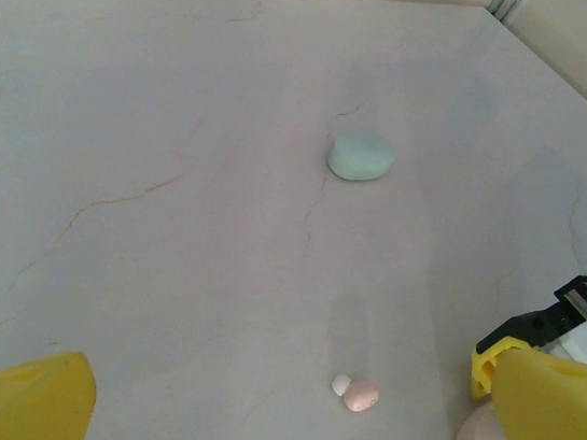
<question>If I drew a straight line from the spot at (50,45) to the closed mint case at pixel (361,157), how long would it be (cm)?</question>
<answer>about 28.5 cm</answer>
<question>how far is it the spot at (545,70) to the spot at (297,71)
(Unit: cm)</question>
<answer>about 44.3 cm</answer>
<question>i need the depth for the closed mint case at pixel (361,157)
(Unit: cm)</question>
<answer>about 35.2 cm</answer>
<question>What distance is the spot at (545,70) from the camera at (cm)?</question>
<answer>about 65.2 cm</answer>
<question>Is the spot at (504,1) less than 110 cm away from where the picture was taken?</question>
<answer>yep</answer>
